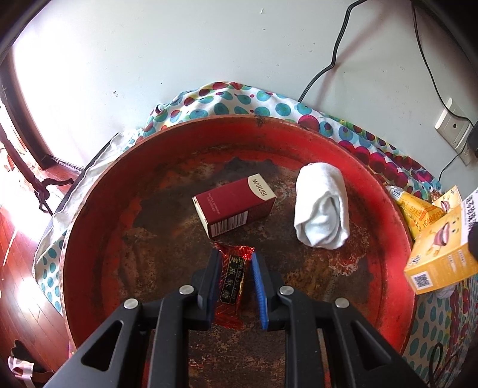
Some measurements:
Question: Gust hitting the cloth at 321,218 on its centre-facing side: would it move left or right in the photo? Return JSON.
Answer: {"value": "right"}

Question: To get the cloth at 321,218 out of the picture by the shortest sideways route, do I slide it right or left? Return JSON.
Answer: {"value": "right"}

